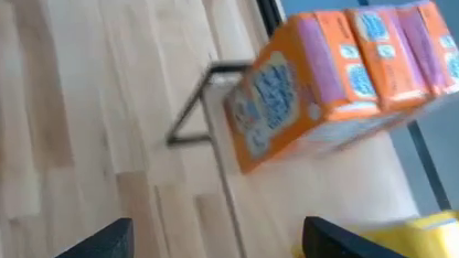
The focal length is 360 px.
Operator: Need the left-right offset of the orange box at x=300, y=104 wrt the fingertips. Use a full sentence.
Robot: The TCP must translate sideways to align with the orange box at x=300, y=104, by 5.9 cm to the right.
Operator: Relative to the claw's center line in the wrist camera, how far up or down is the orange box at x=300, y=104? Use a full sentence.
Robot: For the arm to point straight at the orange box at x=300, y=104, its up/down shift in the gripper's own frame is 1.6 cm up.
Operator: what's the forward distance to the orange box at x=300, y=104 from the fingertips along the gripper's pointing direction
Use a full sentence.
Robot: Counting only the direction the gripper points, the orange box at x=300, y=104 is ahead of the jaw tips by 12.9 cm.
